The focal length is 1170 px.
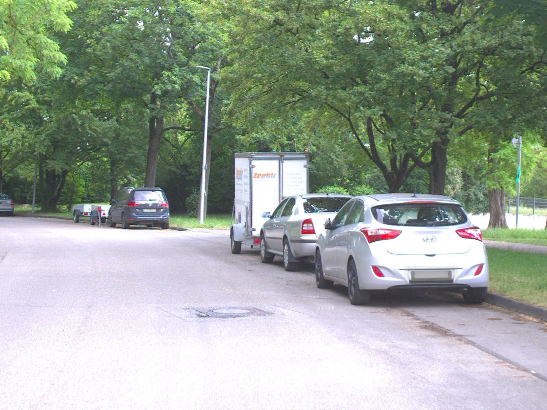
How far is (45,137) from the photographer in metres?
69.0

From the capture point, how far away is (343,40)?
25.6m

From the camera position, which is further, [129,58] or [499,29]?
[129,58]

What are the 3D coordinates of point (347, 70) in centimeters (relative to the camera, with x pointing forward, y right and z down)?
(2498, 157, -286)

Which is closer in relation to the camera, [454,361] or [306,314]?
[454,361]

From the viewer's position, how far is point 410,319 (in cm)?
1407

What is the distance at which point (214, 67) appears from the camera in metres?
44.7

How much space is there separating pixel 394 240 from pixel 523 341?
3378 mm

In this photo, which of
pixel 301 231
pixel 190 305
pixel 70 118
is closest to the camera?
pixel 190 305

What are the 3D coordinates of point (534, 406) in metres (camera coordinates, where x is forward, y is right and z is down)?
(8.48, 1.89, 1.45)

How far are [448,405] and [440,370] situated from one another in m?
1.61

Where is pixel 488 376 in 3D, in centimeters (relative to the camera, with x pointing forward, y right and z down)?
(981, 180, 143)

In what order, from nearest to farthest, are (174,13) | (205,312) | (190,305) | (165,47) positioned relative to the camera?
(205,312) → (190,305) → (174,13) → (165,47)

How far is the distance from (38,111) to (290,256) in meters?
49.4

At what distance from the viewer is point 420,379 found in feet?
31.8

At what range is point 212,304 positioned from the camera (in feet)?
51.3

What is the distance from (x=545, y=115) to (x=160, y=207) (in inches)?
894

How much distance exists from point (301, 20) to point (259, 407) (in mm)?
17525

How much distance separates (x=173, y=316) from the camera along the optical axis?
13946mm

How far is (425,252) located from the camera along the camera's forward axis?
14912mm

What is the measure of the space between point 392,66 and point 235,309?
11204 millimetres

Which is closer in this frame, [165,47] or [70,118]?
[165,47]

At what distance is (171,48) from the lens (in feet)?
152
